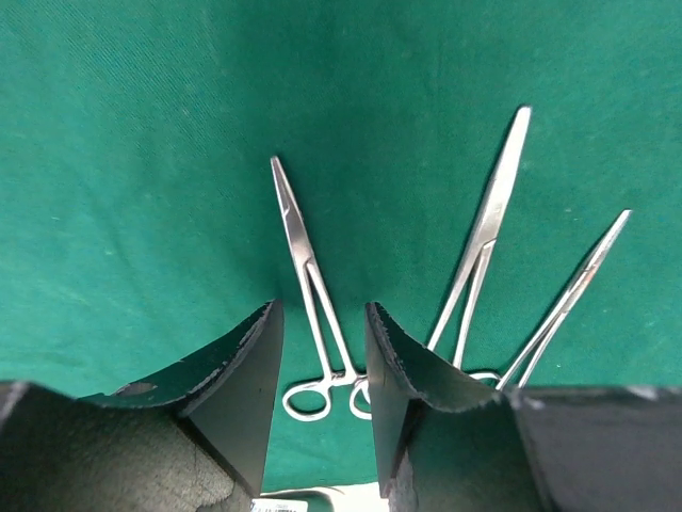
(1) How far is point [184, 34] from where the picture was taken?
(A) 2.4 in
(B) 3.8 in
Solution: B
(2) Are the camera and point [302, 216] separated by more than 8.6 in?
(A) Yes
(B) No
Solution: B
(3) What is the distance between the camera and point [362, 288]?
(A) 5.8 in
(B) 3.2 in
(C) 0.9 in
(D) 1.7 in
Solution: A
(4) What is the distance between point [200, 116] and point [431, 76], measured point to point?
(A) 1.1 in
(B) 2.4 in
Solution: B
(5) How far is it from point [302, 216] over to point [437, 241]?
(A) 3.8 in
(B) 0.8 in
(C) 1.8 in
Solution: C
(6) Which of the two, point [437, 241] or point [200, 116], is further from the camera?
(A) point [200, 116]
(B) point [437, 241]
Solution: B
(7) How far back from the lens is point [270, 264]?
(A) 19.0 in
(B) 5.5 in
(C) 10.2 in
(D) 35.5 in
Solution: B
